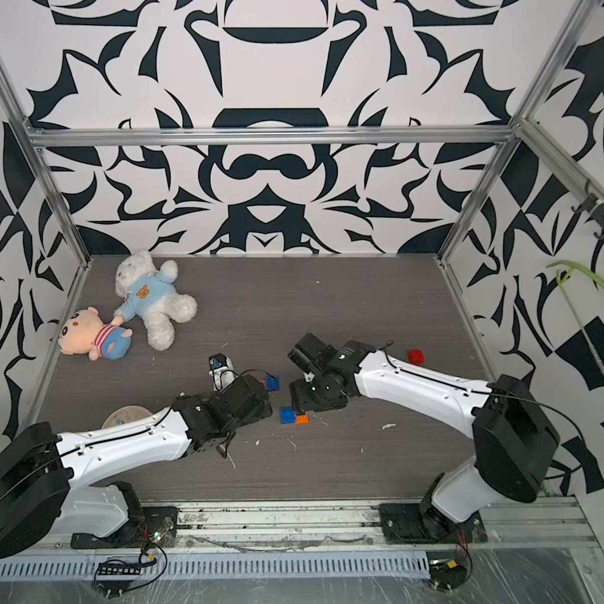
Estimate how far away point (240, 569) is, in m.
0.713
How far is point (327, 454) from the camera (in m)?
0.848
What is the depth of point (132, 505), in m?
0.658
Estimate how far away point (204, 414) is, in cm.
61.5
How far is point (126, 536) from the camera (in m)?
0.652
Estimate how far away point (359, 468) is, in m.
0.834
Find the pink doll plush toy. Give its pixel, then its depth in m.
(112, 341), 0.938 m
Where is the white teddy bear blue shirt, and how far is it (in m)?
(158, 304), 1.016 m
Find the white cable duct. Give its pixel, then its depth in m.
(296, 567), 0.715 m
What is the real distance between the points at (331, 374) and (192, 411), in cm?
23.1
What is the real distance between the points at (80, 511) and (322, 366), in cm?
42.6
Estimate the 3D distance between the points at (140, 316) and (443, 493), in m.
0.786
